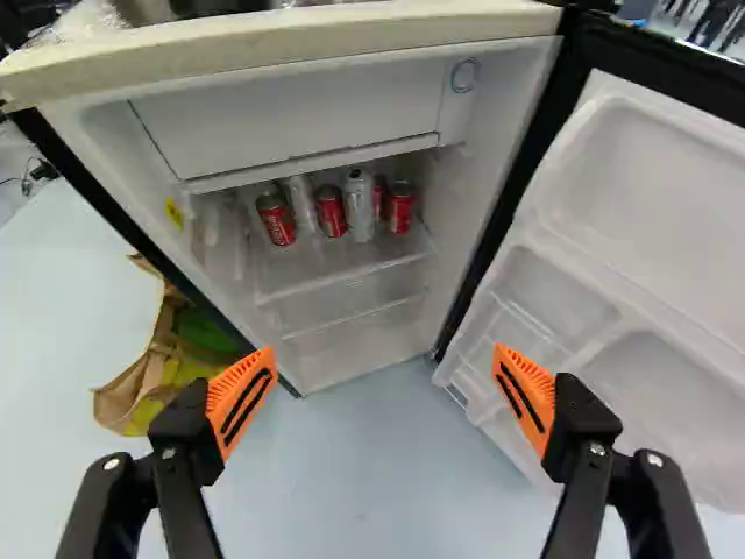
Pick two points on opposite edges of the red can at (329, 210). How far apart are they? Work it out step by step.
Physical span ≈ 10.9 cm
Endpoints: (325, 184), (334, 237)
Span in the image = √((334 - 325)² + (237 - 184)²) = 54 px
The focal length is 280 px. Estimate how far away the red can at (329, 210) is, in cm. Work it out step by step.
Depth = focal length × physical span / span in the image = 280 × 10.9 / 54 = 56.5 cm
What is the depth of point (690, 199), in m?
0.22
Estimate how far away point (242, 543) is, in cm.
60.7
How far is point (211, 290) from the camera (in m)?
0.36
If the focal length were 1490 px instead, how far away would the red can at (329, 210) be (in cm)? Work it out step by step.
Depth = focal length × physical span / span in the image = 1490 × 10.9 / 54 = 300.8 cm
